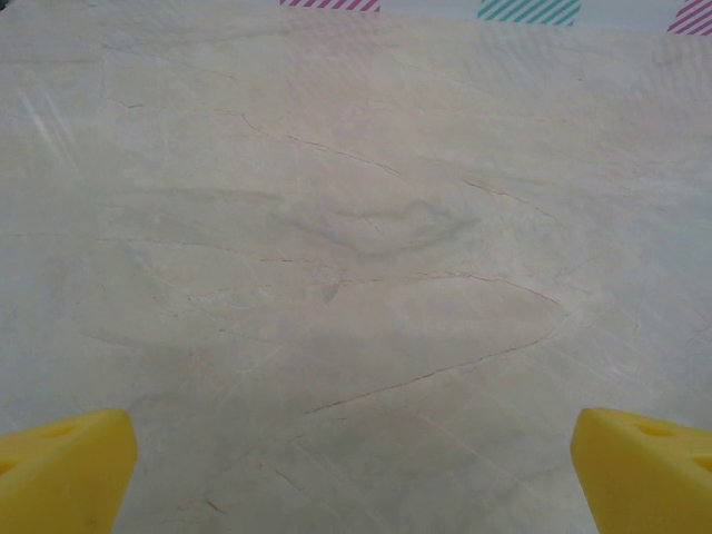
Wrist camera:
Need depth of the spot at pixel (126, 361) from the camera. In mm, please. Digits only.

163

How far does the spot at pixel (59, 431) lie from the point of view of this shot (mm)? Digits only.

80

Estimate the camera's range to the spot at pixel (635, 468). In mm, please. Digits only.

75

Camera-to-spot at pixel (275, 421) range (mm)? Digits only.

152

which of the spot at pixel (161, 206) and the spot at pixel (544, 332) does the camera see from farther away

spot at pixel (161, 206)

